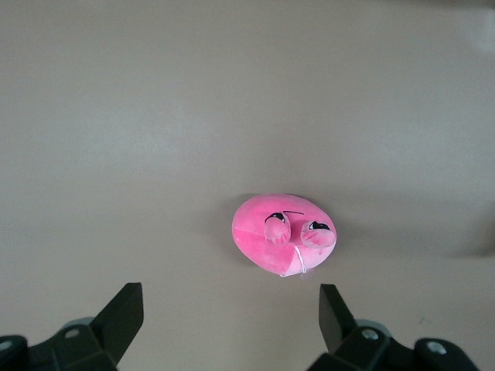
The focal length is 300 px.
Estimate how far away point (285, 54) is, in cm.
60.4
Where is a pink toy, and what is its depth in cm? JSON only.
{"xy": [281, 231], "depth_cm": 44.9}
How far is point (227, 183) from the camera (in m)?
0.628
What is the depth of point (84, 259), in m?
0.643
